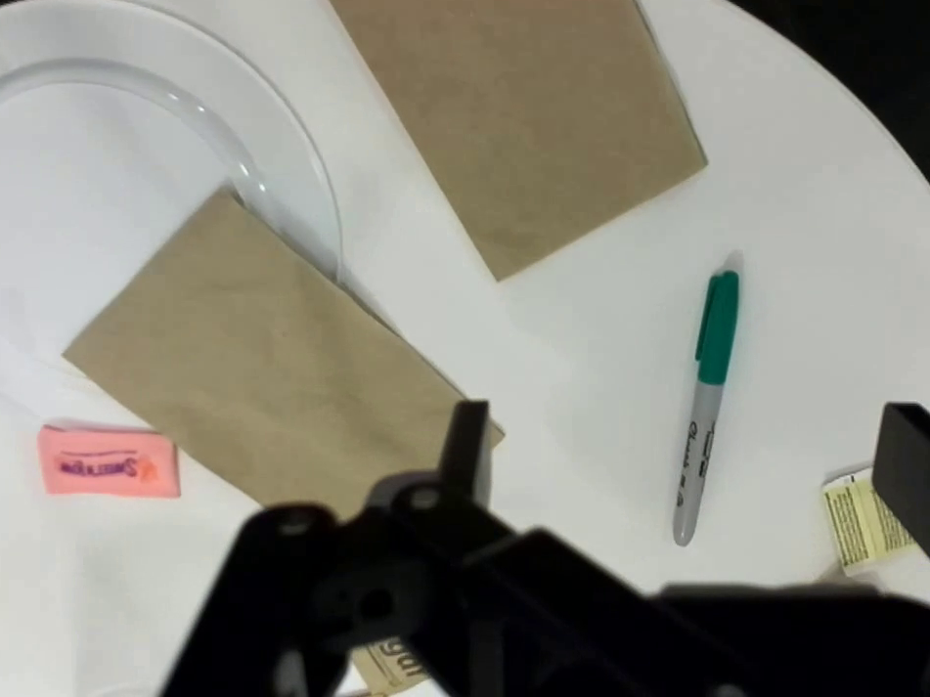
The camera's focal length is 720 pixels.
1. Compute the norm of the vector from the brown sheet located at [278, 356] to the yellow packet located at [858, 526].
roughly 285 millimeters
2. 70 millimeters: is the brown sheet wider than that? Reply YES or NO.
YES
